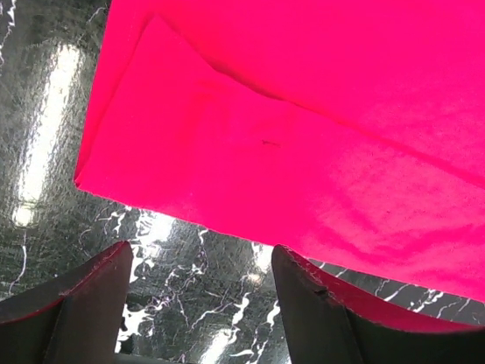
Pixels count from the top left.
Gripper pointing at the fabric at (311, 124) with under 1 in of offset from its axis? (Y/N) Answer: N
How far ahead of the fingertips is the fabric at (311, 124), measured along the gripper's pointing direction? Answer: 0.115 m
